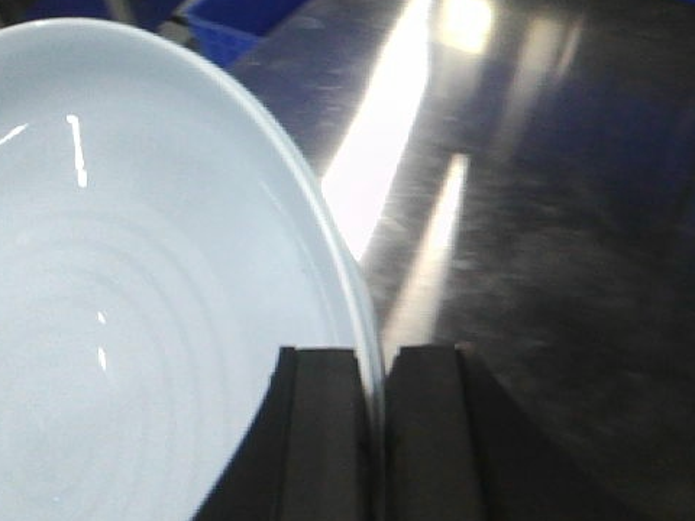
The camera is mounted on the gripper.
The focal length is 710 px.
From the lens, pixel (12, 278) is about 184 mm away.
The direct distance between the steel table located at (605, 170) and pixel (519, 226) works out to 83 mm.
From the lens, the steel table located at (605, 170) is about 457 mm away.
